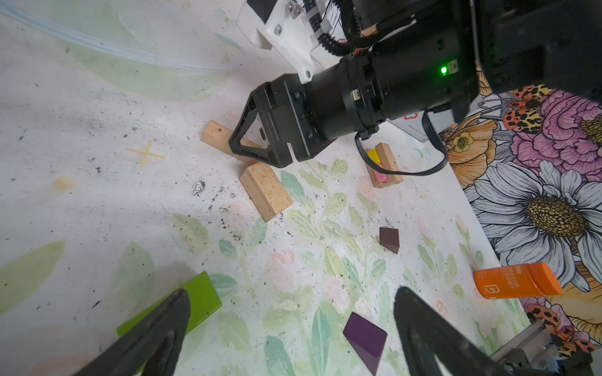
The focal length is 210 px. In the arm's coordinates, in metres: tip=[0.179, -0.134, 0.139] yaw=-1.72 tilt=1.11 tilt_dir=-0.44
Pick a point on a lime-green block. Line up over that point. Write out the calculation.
Lime-green block: pixel (205, 303)
Going straight down, the gripper lands at: (217, 315)
Gap right in the picture ≈ -0.017 m
Gap up in the picture ≈ 0.007 m
Picture right, in the arm's axes = (cos(yaw), sin(yaw)) = (cos(-1.72), sin(-1.72)) = (-0.149, -0.989)
Picture up, in the arm's axes = (-sin(yaw), cos(yaw)) = (0.989, -0.149)
Move = gap right · picture right + gap up · picture up = -0.017 · (-0.149, -0.989) + 0.007 · (0.989, -0.149) = (0.009, 0.016) m
Target = tip + move = (0.179, -0.134) + (0.009, 0.016) = (0.188, -0.118) m
Length of the move = √(0.009² + 0.016²) = 0.018 m
Lined up to begin with (within 0.02 m)? 0.018 < 0.02, so yes
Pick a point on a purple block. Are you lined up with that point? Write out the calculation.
Purple block: pixel (367, 337)
Going straight down, the gripper lands at: (217, 315)
Gap right in the picture ≈ 0.162 m
Gap up in the picture ≈ -0.020 m
Picture right, in the arm's axes = (cos(yaw), sin(yaw)) = (cos(-1.72), sin(-1.72)) = (-0.149, -0.989)
Picture up, in the arm's axes = (-sin(yaw), cos(yaw)) = (0.989, -0.149)
Move = gap right · picture right + gap up · picture up = 0.162 · (-0.149, -0.989) + (-0.020) · (0.989, -0.149) = (-0.044, -0.157) m
Target = tip + move = (0.179, -0.134) + (-0.044, -0.157) = (0.135, -0.291) m
Length of the move = √((-0.044)² + (-0.157)²) = 0.163 m
Lined up (within 0.02 m)? 0.163 ≥ 0.02, so no
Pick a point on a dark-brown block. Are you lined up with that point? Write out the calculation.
Dark-brown block: pixel (389, 234)
Going straight down, the gripper lands at: (217, 315)
Gap right in the picture ≈ 0.253 m
Gap up in the picture ≈ 0.107 m
Picture right, in the arm's axes = (cos(yaw), sin(yaw)) = (cos(-1.72), sin(-1.72)) = (-0.149, -0.989)
Picture up, in the arm's axes = (-sin(yaw), cos(yaw)) = (0.989, -0.149)
Move = gap right · picture right + gap up · picture up = 0.253 · (-0.149, -0.989) + 0.107 · (0.989, -0.149) = (0.068, -0.266) m
Target = tip + move = (0.179, -0.134) + (0.068, -0.266) = (0.247, -0.400) m
Length of the move = √(0.068² + (-0.266)²) = 0.275 m
Lined up (within 0.02 m)? 0.275 ≥ 0.02, so no
